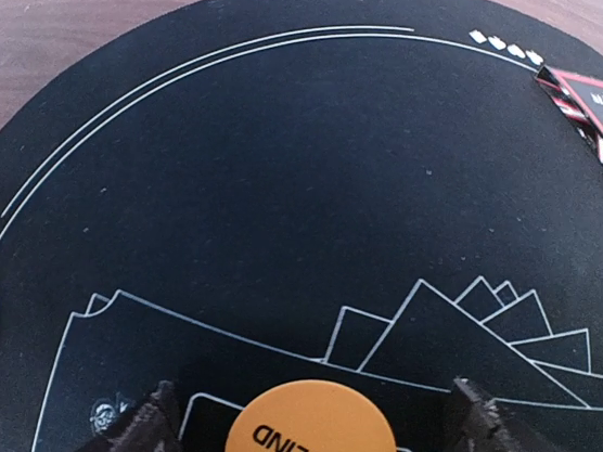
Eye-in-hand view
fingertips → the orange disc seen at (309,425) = 0.2 inches
